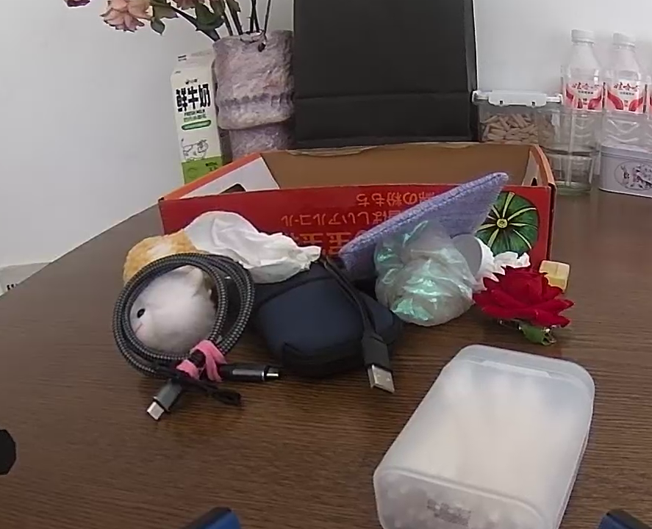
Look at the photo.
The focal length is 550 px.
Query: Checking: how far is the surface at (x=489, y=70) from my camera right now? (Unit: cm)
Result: roughly 78.6 cm
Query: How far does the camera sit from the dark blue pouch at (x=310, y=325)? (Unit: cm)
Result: roughly 30.2 cm
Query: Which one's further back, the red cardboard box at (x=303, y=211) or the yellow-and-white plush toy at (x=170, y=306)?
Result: the red cardboard box
